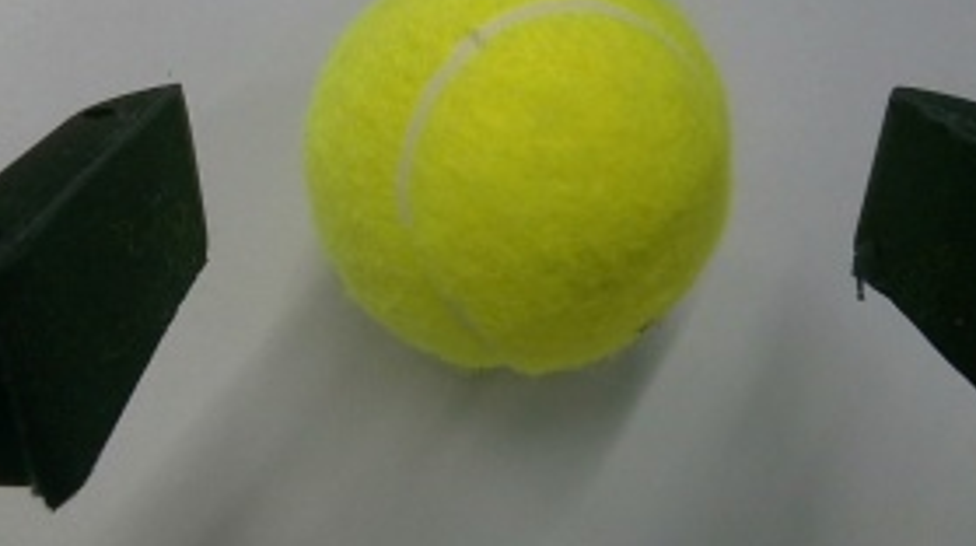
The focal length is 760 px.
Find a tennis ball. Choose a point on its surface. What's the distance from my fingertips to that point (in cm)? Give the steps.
Where the fingertips would meet: pixel (515, 156), depth ≈ 10.8 cm
Tennis ball: pixel (519, 159), depth ≈ 9.0 cm
Forward = object depth - fingertip depth = 9.0 - 10.8 = -1.8 cm
Right of the fingertips ≈ 0.0 cm
Down from the fingertips ≈ 0.1 cm
Distance = √(forward² + right² + down²) = √((-1.8)² + 0.0² + 0.1²) = 1.8 cm
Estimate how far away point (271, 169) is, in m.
0.15
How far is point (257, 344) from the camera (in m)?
0.14
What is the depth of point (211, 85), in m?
0.16
